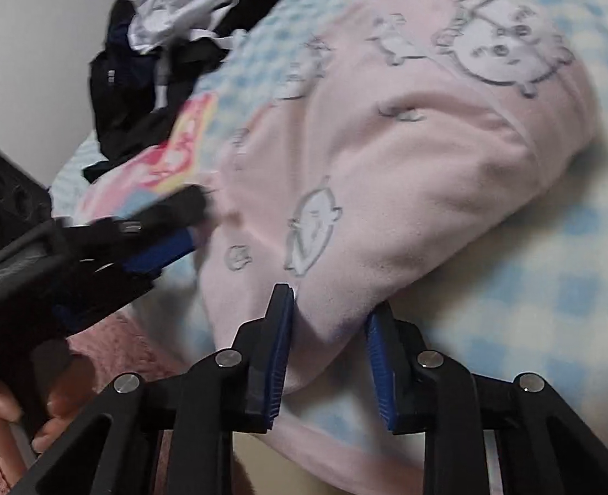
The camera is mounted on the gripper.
1. how far away is the spot at <316, 406> from the camera in this shot
(Unit: cm) Format: JSON
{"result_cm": 12.9}
2. How much distance separates the camera from the spot at <378, 446>? (Unit: cm) Format: JSON
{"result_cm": 11.0}
3. How far would I have to move to get from the spot at <564, 291> to the spot at <509, 50> in a straight line? (Unit: cm) Format: JSON
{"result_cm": 8.0}
4. Need depth of the spot at <564, 291> from the camera. (Unit: cm) Format: JSON
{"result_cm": 8.4}
